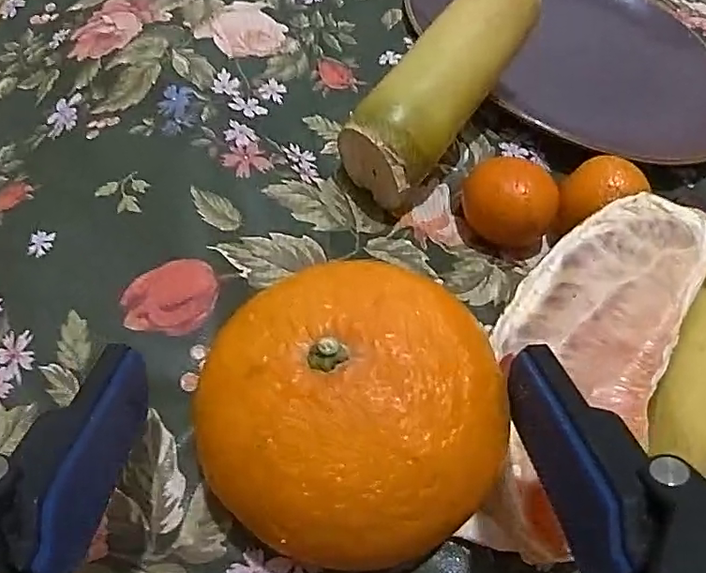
I'm checking: the spot at (253,30) further than 48 centimeters from the camera?
[a] Yes
[b] No
b
Based on this photo, what's the distance between the spot at (253,30) and the spot at (583,98)?
[a] 50.4 centimeters
[b] 16.2 centimeters
[c] 88.9 centimeters
[d] 28.6 centimeters
b
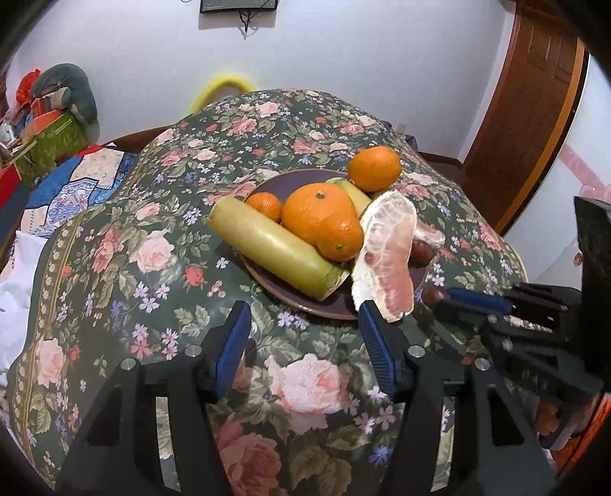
I'm checking: the spot at (312,219) further than 9.1 centimeters from the camera?
[a] No
[b] Yes
b
Based on this photo, what's the distance between the spot at (312,219) and the spot at (427,127)?
[a] 200.1 centimeters
[b] 109.9 centimeters
[c] 60.4 centimeters
a
